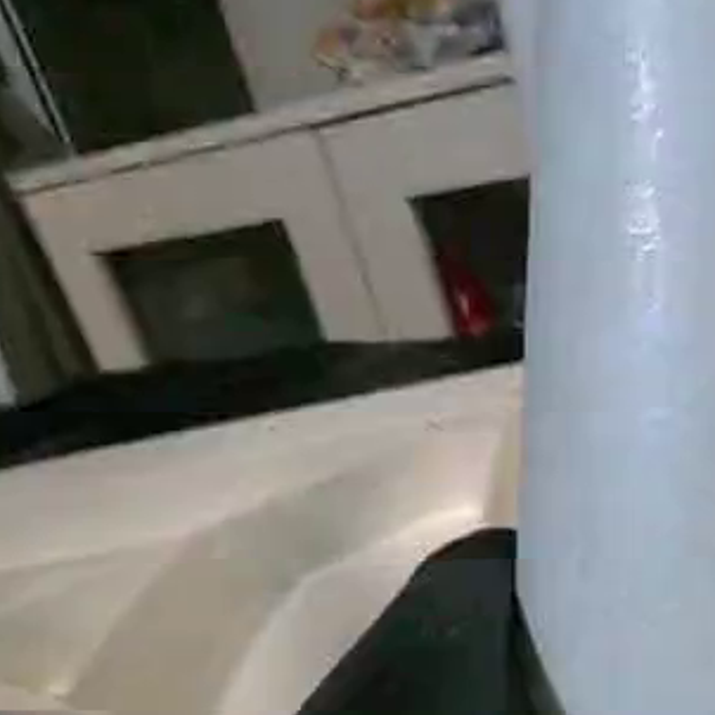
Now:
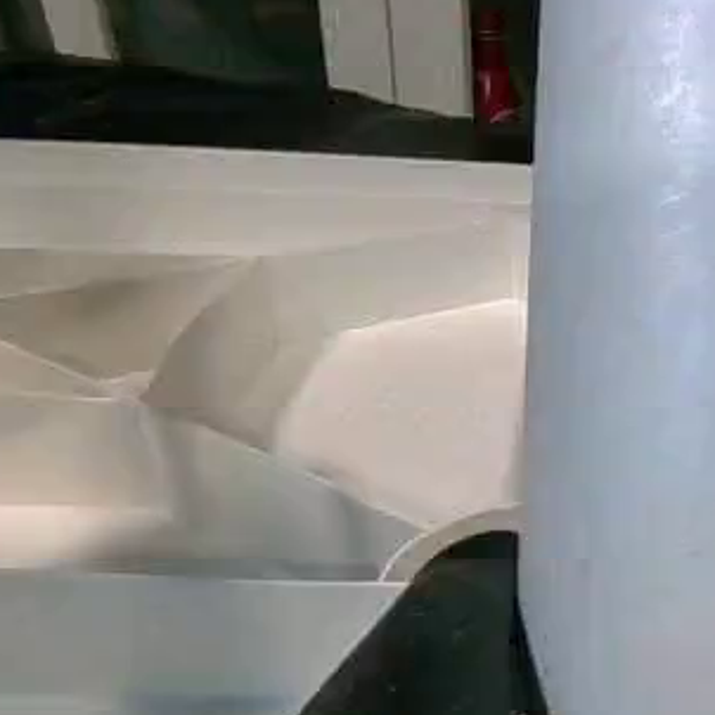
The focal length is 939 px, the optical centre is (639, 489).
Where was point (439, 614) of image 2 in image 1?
on the gripper
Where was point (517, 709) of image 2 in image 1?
on the gripper
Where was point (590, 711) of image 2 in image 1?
moved
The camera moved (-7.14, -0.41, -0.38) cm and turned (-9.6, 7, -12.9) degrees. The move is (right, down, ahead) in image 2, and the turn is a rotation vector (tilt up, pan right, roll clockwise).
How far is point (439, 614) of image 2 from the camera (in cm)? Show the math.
In image 1: it moves with the camera, so can't triangulate
Depth by eye ≈ 8.8 cm
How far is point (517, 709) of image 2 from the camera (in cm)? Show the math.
In image 1: it moves with the camera, so can't triangulate
Depth by eye ≈ 8.4 cm
